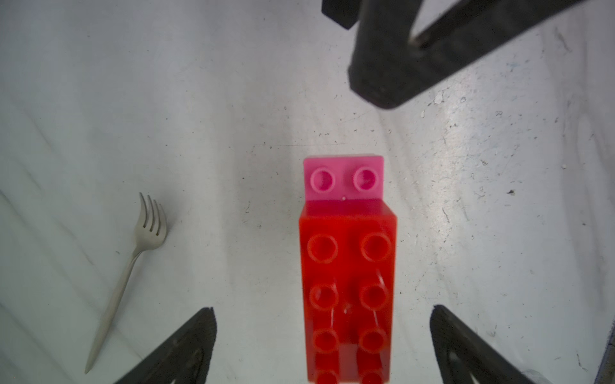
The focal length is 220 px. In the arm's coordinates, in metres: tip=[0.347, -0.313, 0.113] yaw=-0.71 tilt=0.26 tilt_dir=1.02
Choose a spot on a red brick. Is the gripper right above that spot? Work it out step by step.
Red brick: at (348, 282)
Going straight down, the gripper lands at: (318, 314)
Error right in the picture ~ 0.010 m
Error up in the picture ~ 0.026 m
Picture right, in the arm's axes = (cos(yaw), sin(yaw)) = (cos(-0.71), sin(-0.71)) = (0.758, -0.652)
Picture up, in the arm's axes = (-sin(yaw), cos(yaw)) = (0.652, 0.758)
Move = error right * picture right + error up * picture up = 0.010 * (0.758, -0.652) + 0.026 * (0.652, 0.758) = (0.025, 0.013) m
Target = tip + move = (0.347, -0.313) + (0.025, 0.013) = (0.372, -0.300) m
Length of the move = sqrt(0.025**2 + 0.013**2) = 0.028 m
Lined up (within 0.02 m)? 0.028 >= 0.02, so no
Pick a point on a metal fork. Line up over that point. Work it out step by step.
Metal fork: at (133, 263)
Going straight down, the gripper lands at: (318, 314)
Error right in the picture ~ -0.164 m
Error up in the picture ~ -0.025 m, after correcting for the viewing angle (in raw pixels, the point is above the landing spot)
Picture right, in the arm's axes = (cos(yaw), sin(yaw)) = (cos(-0.71), sin(-0.71)) = (0.758, -0.652)
Picture up, in the arm's axes = (-sin(yaw), cos(yaw)) = (0.652, 0.758)
Move = error right * picture right + error up * picture up = -0.164 * (0.758, -0.652) + (-0.025) * (0.652, 0.758) = (-0.141, 0.088) m
Target = tip + move = (0.347, -0.313) + (-0.141, 0.088) = (0.206, -0.225) m
Length of the move = sqrt((-0.141)**2 + 0.088**2) = 0.166 m
Lined up to begin with (within 0.02 m)? 0.166 >= 0.02, so no
